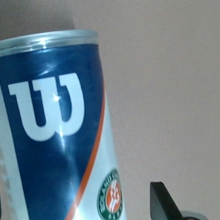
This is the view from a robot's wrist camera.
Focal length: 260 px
Operator: Say the depth of the spot at (x=91, y=93). In inches, please.
Robot: 5.0 in
Operator: Is the tennis can at (x=53, y=153) nearer the camera than the spot at (x=158, y=12), or is it the reverse?
Robot: the tennis can at (x=53, y=153)
Operator: depth of the spot at (x=75, y=90)
In inches, please.
Robot: 4.8 in
Operator: how far away is the spot at (x=214, y=176) from the tennis can at (x=53, y=153)
In inches, please.
Robot: 7.5 in
Operator: In this image, which is closer: the spot at (x=187, y=21) or the spot at (x=103, y=128)?
Robot: the spot at (x=103, y=128)
Operator: Estimate the distance between the camera and the spot at (x=214, y=176). In inches, please.
Robot: 10.0 in
